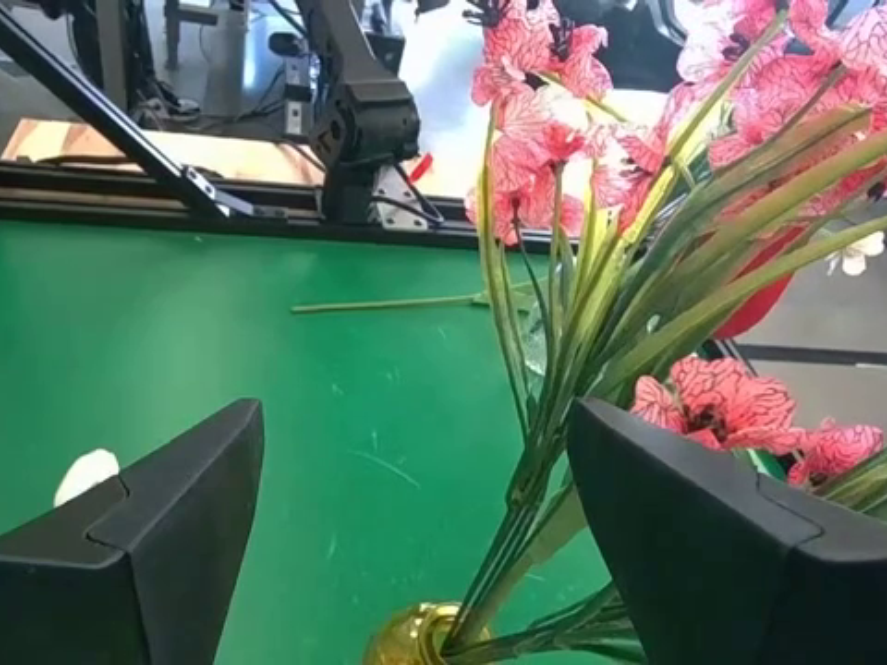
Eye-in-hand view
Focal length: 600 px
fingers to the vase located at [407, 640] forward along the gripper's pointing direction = 108 mm
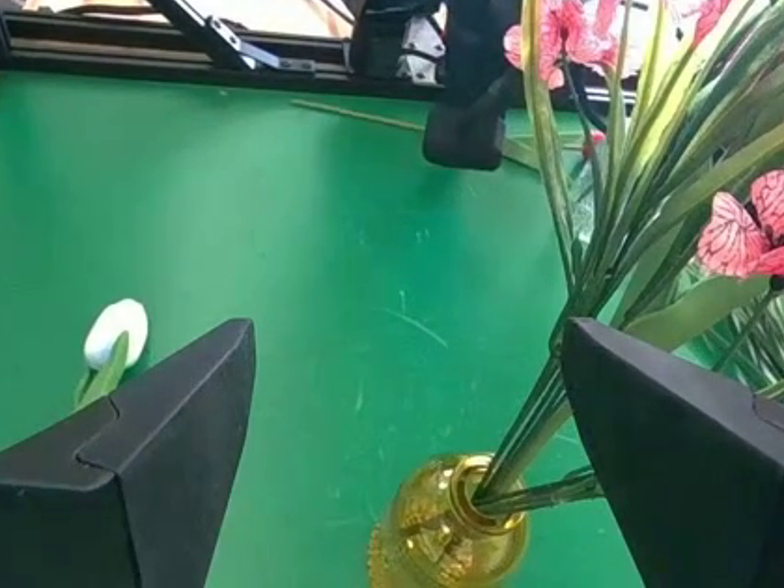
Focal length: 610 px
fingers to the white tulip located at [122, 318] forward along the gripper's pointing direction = 236 mm
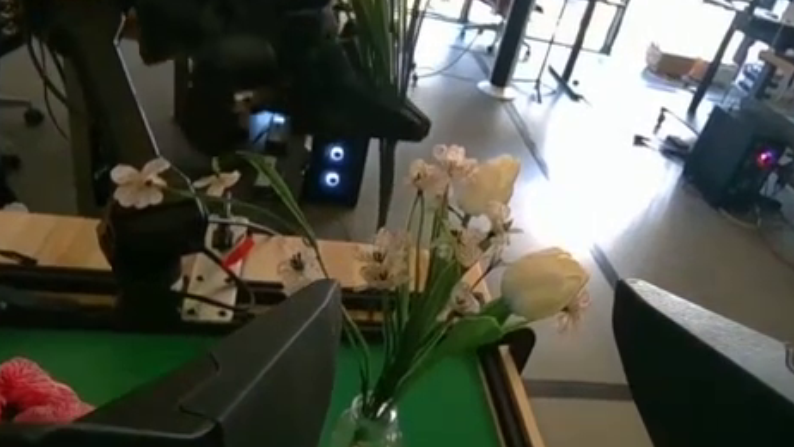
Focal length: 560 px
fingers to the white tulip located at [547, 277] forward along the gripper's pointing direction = 150 mm
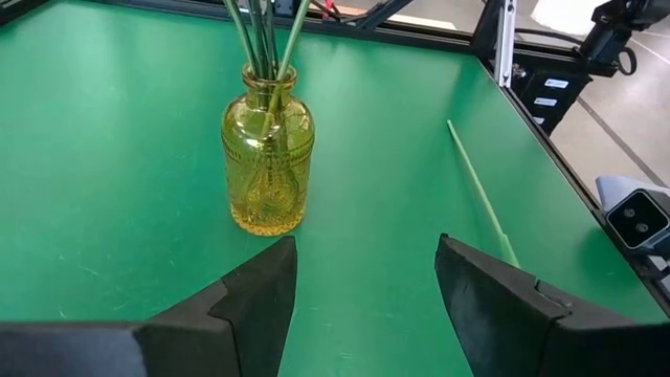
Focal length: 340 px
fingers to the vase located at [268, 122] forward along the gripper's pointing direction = 119 mm
